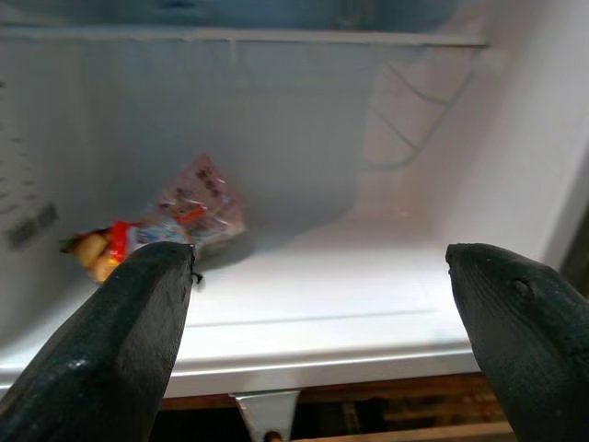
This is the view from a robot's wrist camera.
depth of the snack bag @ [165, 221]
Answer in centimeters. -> About 29.6cm.
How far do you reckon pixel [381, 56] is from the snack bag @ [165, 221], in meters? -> About 0.244m.
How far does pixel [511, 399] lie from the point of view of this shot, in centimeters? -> About 7.3cm.
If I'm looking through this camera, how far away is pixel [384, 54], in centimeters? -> About 34.3cm.
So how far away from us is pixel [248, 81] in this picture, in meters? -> About 0.348m.
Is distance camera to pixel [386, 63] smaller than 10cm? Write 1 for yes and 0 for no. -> 0
